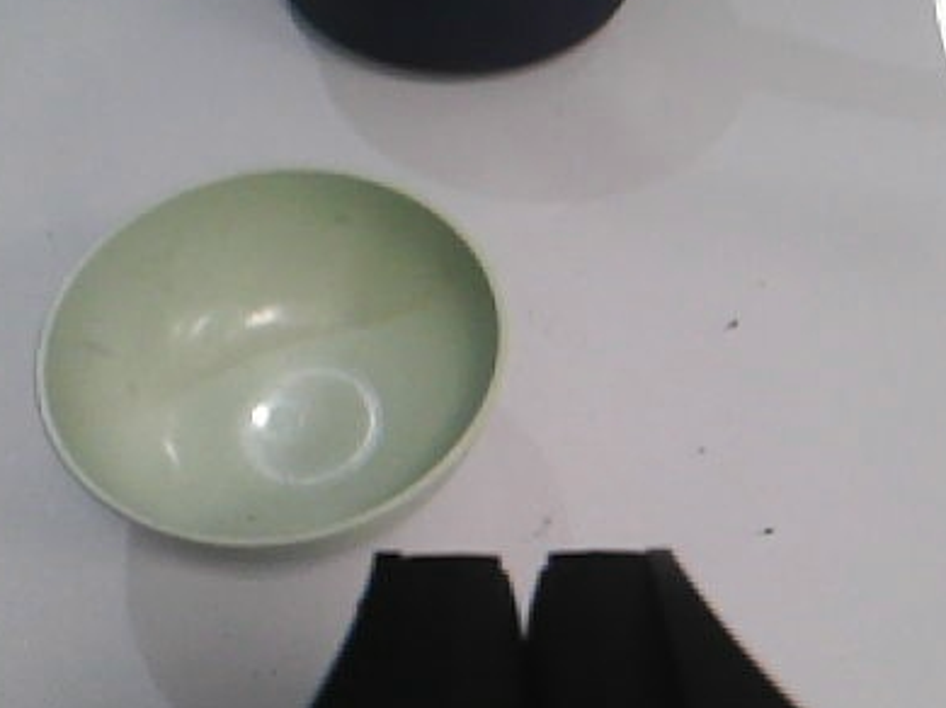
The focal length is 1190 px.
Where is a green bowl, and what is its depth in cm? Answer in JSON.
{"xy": [270, 362], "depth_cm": 41.6}
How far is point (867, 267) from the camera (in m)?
0.444
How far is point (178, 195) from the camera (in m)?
0.389
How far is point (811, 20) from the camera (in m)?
0.523
